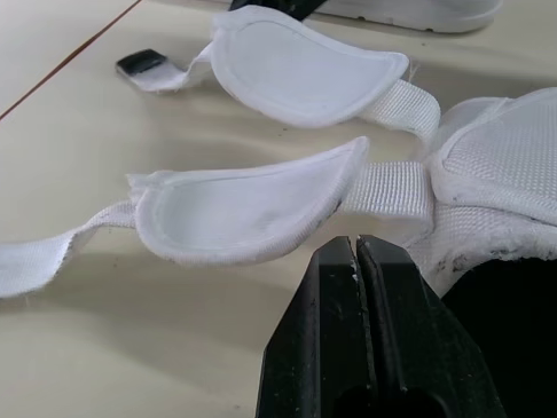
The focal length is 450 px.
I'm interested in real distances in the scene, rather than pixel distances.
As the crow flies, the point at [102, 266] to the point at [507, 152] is 0.134 meters.
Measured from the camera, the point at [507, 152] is 0.101 meters away.
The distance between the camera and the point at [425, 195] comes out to 0.108 meters.
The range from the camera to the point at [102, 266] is 0.162 meters.
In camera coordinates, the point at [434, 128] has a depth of 0.152 meters.
